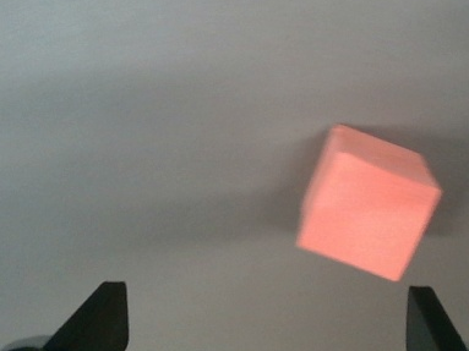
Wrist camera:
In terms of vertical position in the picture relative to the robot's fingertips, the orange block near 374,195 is further up.
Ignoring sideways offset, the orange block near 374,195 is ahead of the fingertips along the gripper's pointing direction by 3.6 in.
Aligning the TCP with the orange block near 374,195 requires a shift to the right.
